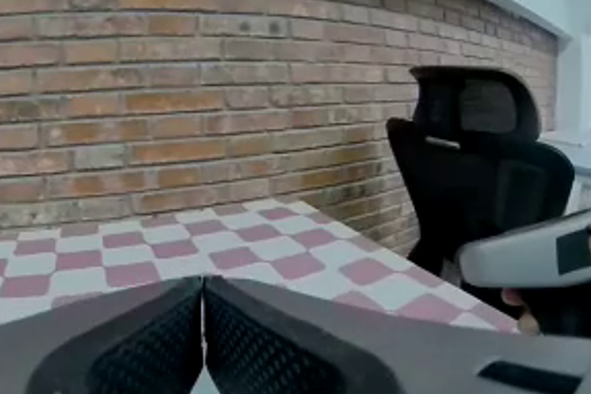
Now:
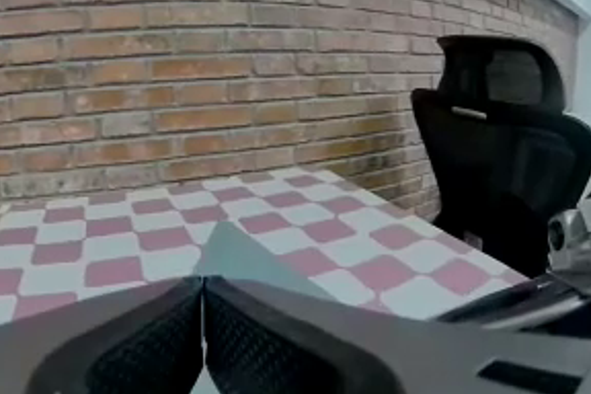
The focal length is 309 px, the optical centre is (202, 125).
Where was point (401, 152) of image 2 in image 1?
[378, 181]
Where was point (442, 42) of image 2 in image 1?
[415, 73]
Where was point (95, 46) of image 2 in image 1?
[69, 79]
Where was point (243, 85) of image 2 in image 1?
[216, 117]
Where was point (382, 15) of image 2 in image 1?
[357, 46]
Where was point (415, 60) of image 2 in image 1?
[391, 89]
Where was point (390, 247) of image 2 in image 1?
[359, 282]
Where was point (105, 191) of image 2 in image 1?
[78, 223]
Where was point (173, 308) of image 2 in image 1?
on the gripper
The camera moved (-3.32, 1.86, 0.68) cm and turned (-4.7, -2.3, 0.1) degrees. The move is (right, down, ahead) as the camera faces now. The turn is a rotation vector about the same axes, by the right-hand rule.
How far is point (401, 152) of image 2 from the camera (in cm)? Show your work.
In image 1: (378, 181)
Lens distortion: too large to triangulate
Estimated depth ≈ 90.8 cm
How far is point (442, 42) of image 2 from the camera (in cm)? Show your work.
In image 1: (415, 73)
Lens distortion: too large to triangulate
Estimated depth ≈ 63.2 cm
